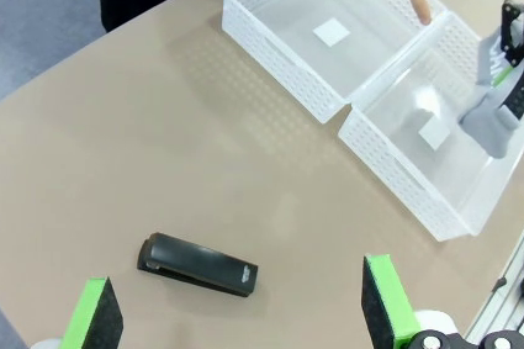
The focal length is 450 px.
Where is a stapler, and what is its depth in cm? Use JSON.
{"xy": [197, 265], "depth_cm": 41.3}
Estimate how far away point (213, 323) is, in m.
0.44
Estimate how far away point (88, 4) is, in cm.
174.0
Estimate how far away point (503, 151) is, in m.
0.42
